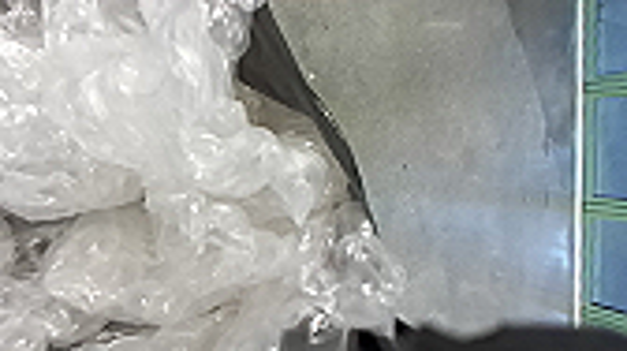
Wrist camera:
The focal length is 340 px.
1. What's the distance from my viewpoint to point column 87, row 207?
About 152 mm.
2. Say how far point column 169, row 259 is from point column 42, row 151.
About 65 mm.
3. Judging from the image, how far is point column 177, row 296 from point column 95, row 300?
About 34 mm.
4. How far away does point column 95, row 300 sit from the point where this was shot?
About 145 mm.
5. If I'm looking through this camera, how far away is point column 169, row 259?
About 149 mm.
